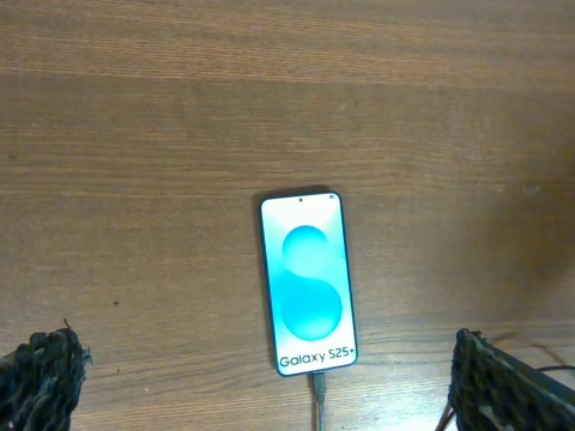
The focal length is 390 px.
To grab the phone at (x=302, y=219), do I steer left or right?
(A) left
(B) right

(B)

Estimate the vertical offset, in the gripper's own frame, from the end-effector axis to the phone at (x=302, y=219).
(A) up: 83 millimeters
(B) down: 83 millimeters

(B)

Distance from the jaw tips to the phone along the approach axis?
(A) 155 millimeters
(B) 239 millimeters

(B)

